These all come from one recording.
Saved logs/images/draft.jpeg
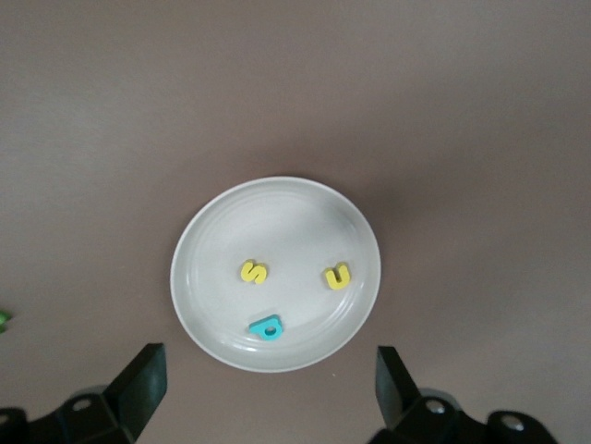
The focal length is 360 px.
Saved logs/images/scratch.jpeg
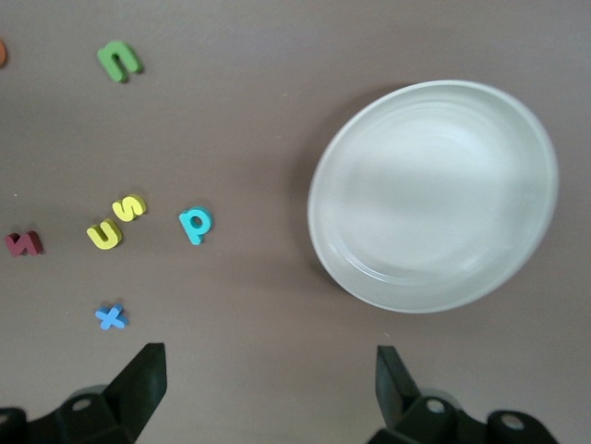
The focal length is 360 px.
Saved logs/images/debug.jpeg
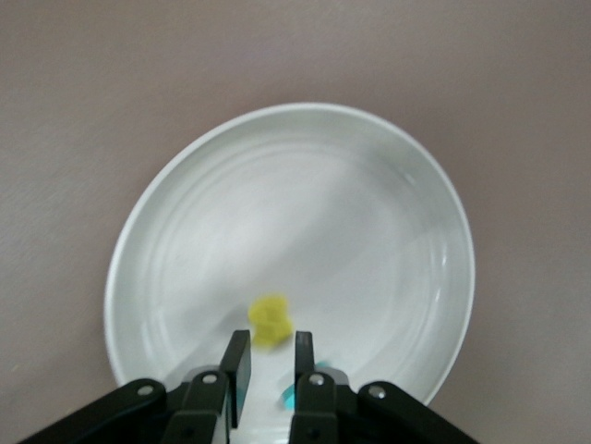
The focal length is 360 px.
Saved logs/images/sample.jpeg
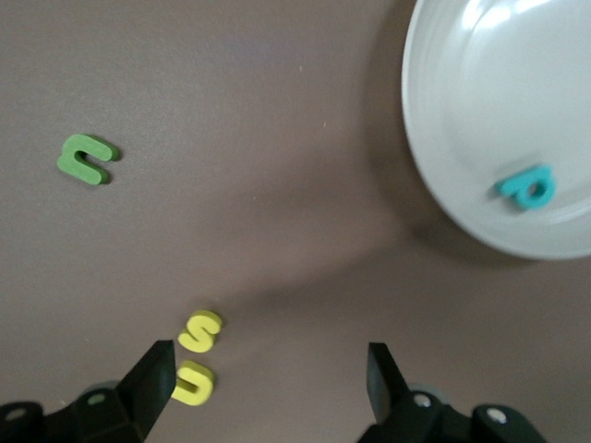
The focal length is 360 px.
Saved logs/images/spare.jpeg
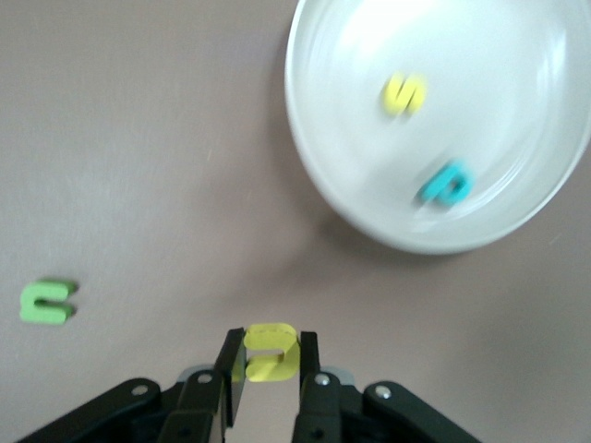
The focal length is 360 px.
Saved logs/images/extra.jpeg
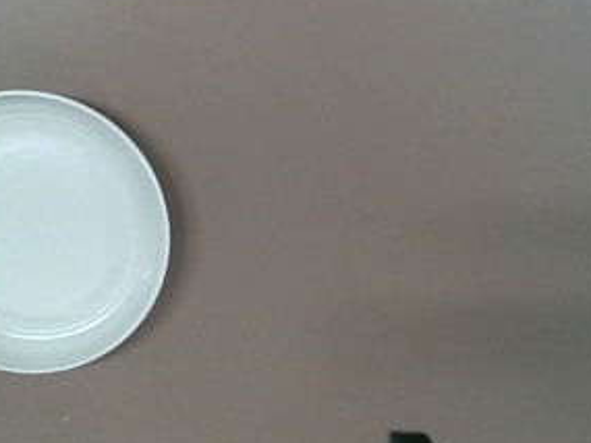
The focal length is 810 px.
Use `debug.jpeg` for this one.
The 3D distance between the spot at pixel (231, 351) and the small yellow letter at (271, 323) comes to 61 millimeters.
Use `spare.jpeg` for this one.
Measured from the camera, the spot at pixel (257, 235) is 226 millimeters away.
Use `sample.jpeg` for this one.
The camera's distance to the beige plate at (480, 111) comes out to 206 millimeters.
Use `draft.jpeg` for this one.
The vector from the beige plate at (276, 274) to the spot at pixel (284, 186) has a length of 92 millimeters.
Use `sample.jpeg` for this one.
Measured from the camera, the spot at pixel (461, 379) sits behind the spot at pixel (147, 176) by 43 millimeters.
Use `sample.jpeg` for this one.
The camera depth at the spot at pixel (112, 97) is 194 millimeters.
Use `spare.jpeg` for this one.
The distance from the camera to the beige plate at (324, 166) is 208 millimeters.
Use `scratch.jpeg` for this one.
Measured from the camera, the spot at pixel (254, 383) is 392 millimeters away.
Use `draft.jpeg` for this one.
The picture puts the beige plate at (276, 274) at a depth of 357 millimeters.
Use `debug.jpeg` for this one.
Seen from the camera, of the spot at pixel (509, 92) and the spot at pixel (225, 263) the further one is the spot at pixel (509, 92).
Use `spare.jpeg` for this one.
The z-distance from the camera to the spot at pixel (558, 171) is 232 millimeters.
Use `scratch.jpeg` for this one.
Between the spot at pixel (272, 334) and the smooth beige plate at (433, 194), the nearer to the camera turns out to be the smooth beige plate at (433, 194).
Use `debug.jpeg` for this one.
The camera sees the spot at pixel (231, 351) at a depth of 138 millimeters.
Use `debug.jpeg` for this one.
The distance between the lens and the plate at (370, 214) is 209 millimeters.
